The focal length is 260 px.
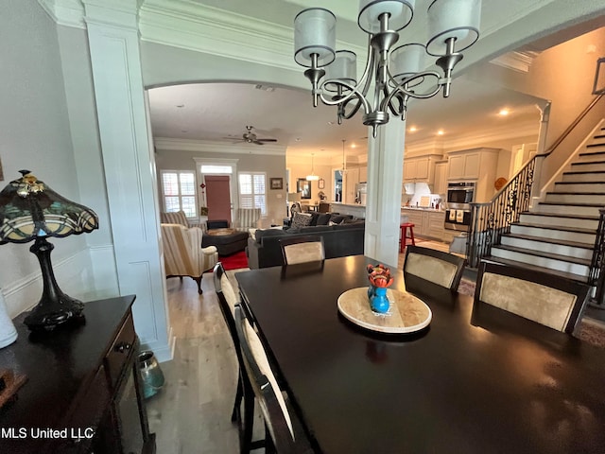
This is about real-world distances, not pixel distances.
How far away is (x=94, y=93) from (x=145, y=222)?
963mm

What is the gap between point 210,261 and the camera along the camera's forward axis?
388cm

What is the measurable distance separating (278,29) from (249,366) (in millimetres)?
2531

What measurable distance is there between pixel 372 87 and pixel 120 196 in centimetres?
262

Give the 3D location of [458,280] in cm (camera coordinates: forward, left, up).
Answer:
(165, -100, -34)

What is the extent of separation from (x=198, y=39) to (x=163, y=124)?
4.03 meters

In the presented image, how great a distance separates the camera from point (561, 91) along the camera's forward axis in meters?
4.01

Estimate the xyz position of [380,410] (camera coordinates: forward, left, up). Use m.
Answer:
(0.74, -0.22, -0.52)

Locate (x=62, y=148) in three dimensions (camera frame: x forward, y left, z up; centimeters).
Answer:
(172, 160, 52)

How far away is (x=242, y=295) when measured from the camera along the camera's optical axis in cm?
167

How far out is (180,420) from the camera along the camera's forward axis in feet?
5.42

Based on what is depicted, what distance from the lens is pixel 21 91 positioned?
1.38m

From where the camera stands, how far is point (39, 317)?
1.04m

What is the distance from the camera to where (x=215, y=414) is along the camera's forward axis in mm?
1696

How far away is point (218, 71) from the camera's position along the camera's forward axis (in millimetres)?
2164

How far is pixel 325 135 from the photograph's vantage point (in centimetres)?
656

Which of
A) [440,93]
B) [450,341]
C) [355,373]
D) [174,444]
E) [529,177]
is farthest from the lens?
[529,177]

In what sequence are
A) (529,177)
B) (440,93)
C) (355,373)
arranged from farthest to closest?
(529,177) > (440,93) > (355,373)

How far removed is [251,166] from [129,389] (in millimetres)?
7481

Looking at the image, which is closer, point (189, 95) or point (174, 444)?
point (174, 444)

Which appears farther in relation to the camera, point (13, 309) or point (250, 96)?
point (250, 96)

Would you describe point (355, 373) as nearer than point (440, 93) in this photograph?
Yes

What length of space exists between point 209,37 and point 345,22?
111 centimetres
